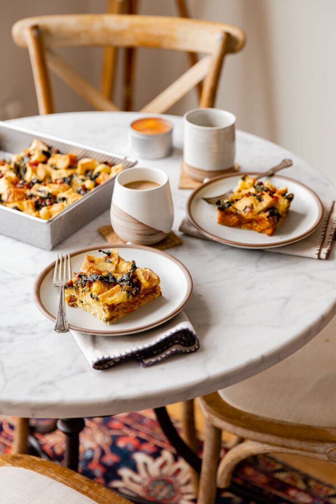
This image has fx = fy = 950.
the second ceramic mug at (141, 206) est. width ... 0.1 m.
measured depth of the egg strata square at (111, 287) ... 1.2 m.
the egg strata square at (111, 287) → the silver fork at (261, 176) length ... 0.4 m.
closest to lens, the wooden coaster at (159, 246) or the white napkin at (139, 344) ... The white napkin.
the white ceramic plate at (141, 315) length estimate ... 0.2 m.
